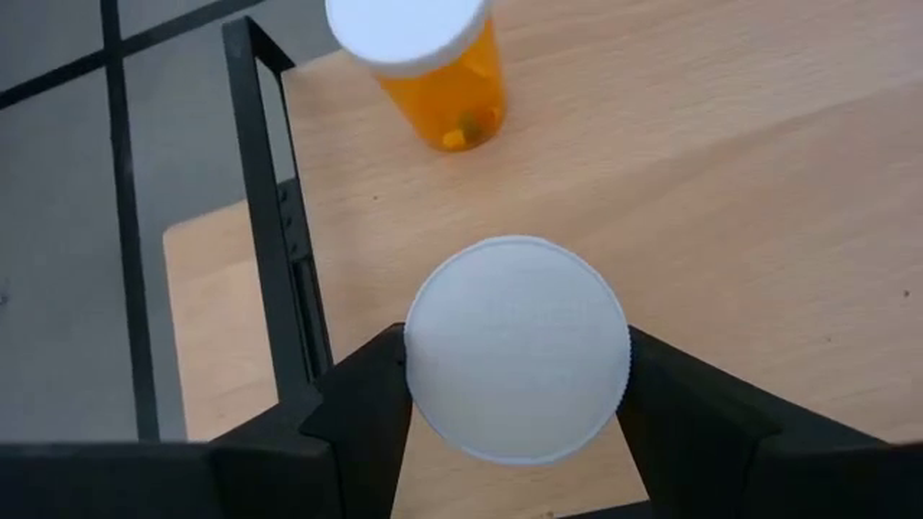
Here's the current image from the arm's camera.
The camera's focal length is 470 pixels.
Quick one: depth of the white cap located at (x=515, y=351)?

0.090 metres

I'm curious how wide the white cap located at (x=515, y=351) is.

0.044 metres

